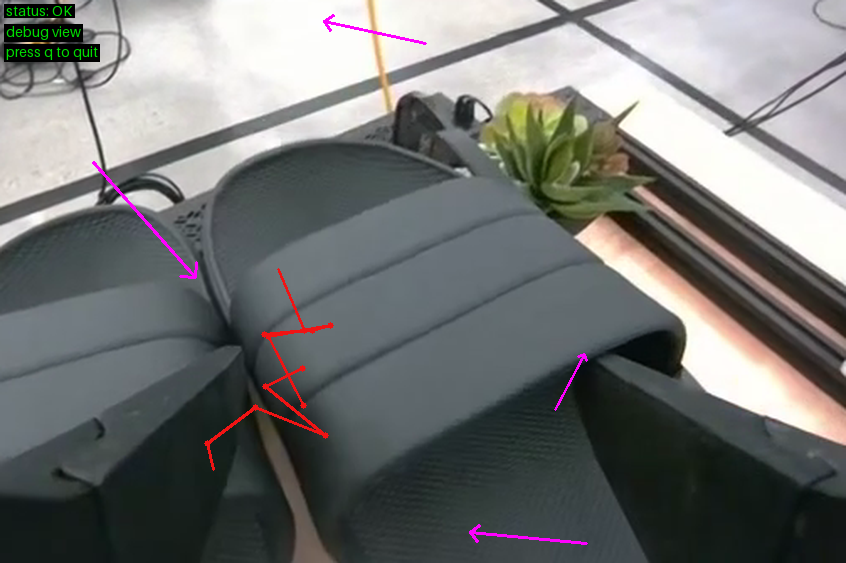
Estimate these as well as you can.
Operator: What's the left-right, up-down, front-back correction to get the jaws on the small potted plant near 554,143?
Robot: 10.4 centimeters right, 2.2 centimeters up, 24.5 centimeters forward.
